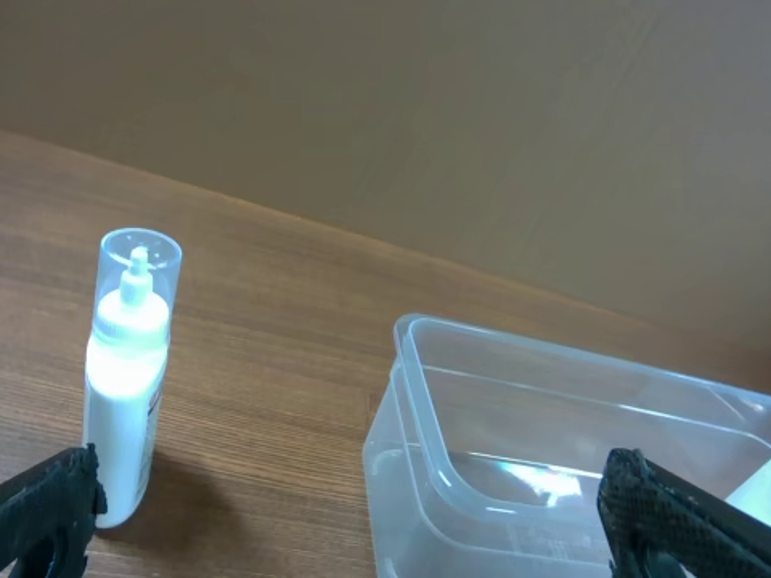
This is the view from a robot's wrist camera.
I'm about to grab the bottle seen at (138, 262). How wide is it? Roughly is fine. 3 centimeters.
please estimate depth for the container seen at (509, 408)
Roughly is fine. 34 centimeters.
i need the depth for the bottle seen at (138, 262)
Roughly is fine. 20 centimeters.
